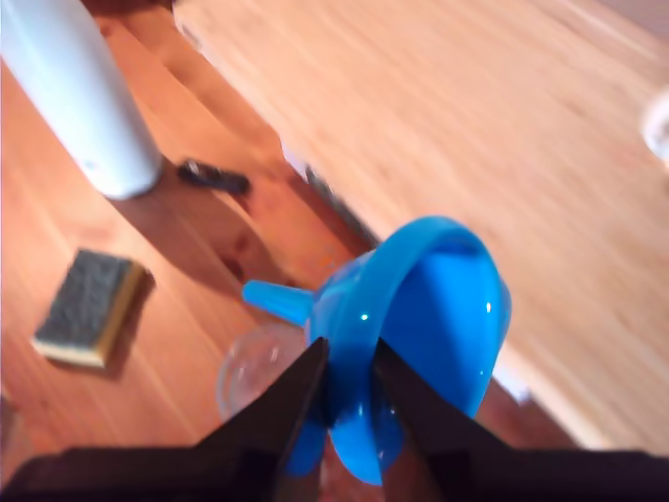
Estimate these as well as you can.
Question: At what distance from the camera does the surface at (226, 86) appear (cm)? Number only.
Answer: 53.9

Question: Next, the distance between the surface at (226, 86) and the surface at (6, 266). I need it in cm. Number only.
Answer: 28.5

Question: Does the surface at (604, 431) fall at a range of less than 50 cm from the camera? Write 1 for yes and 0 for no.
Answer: 1

